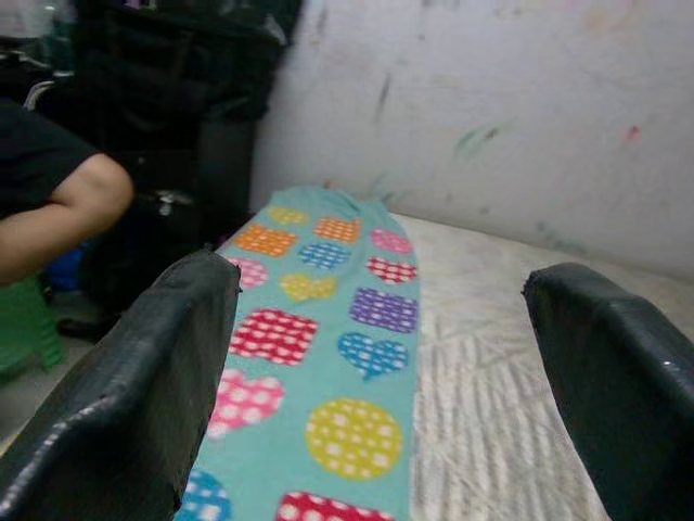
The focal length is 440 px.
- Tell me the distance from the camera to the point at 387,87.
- 129.9 cm
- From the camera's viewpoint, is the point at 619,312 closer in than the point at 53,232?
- yep
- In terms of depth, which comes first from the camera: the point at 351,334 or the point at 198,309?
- the point at 198,309
